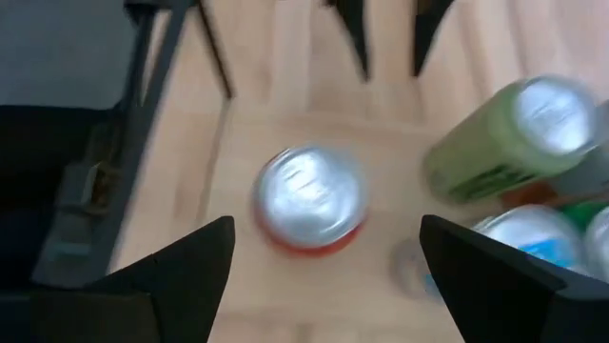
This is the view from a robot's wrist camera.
Q1. Cutting a strip off one side of this photo to lose the green can located at (525, 138) but keep the silver can located at (309, 190), which side should I cut, right or left?
A1. right

Q2. If I put my fingers on the right side of the green can located at (525, 138), from the camera's view, are they between the green can located at (525, 138) and the silver can located at (309, 190)?
A2. no

Q3. Looking from the bottom of the picture upward, is the silver can located at (309, 190) seen later than the green can located at (525, 138)?
A3. no

